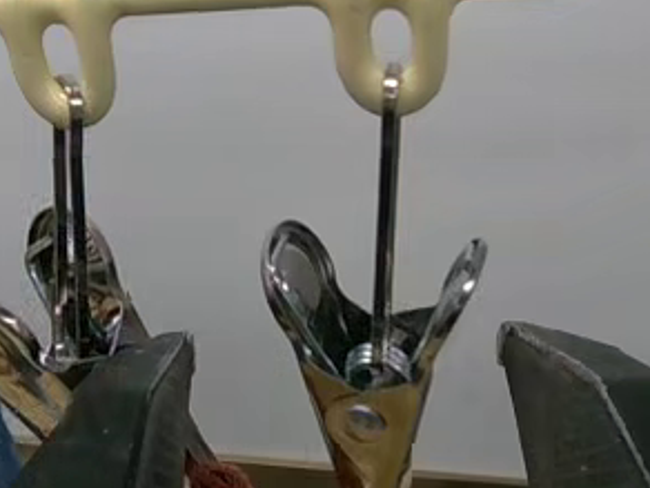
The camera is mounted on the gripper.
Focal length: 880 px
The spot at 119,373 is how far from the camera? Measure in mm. Maybe 87 millimetres.
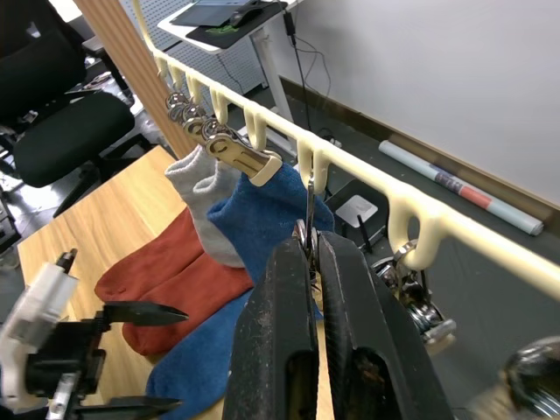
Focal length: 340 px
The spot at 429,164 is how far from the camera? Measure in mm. Maybe 1221 millimetres.
